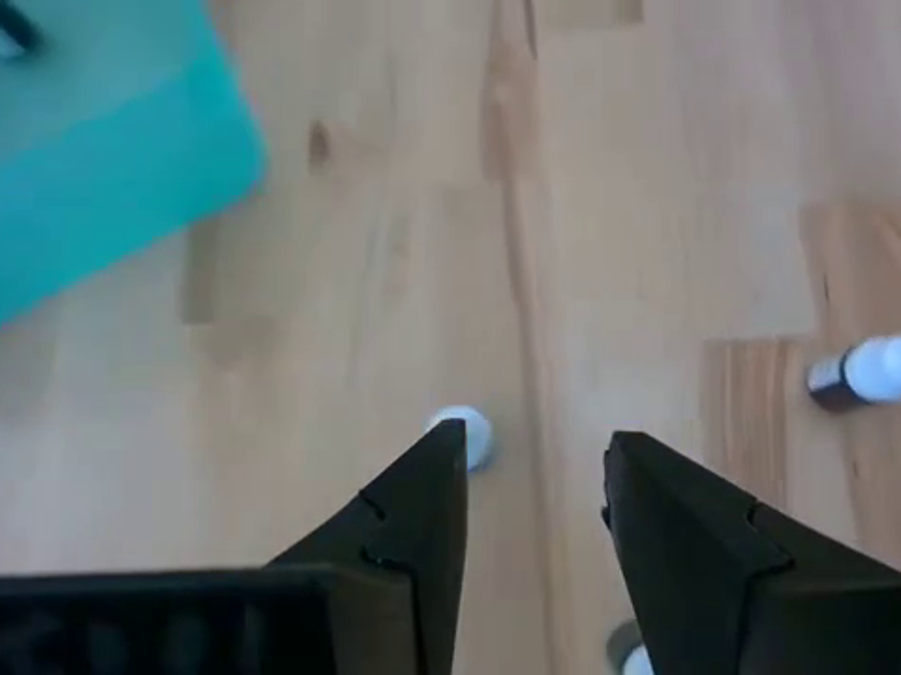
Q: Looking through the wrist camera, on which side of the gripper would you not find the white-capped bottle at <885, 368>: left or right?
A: Left.
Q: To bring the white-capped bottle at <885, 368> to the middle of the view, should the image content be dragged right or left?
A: Left.
